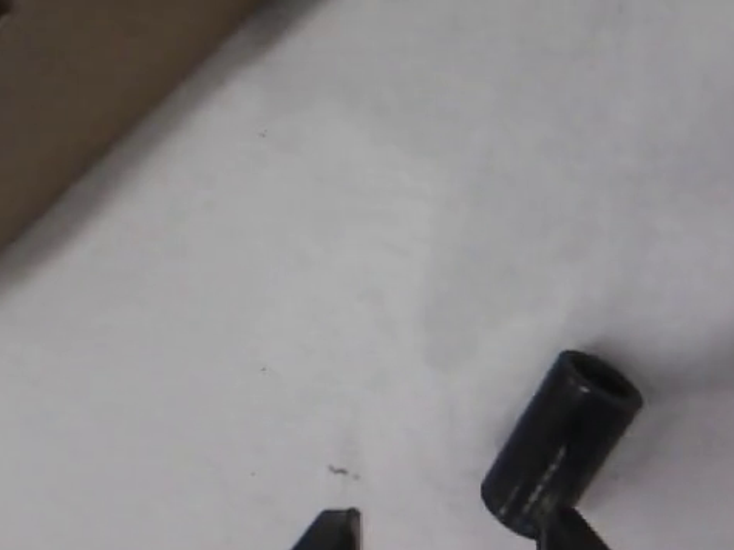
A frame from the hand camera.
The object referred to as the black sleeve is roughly 4 cm long.
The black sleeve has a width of 2 cm.
